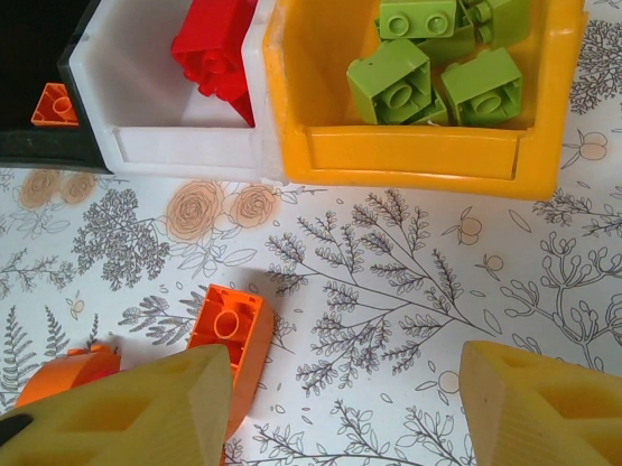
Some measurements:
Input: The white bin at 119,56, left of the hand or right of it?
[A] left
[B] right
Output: A
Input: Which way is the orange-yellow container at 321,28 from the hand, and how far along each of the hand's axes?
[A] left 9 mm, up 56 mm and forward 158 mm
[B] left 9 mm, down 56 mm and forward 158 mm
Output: A
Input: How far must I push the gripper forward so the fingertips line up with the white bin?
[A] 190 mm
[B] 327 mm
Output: A
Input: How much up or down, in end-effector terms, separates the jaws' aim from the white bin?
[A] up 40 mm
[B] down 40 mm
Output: A
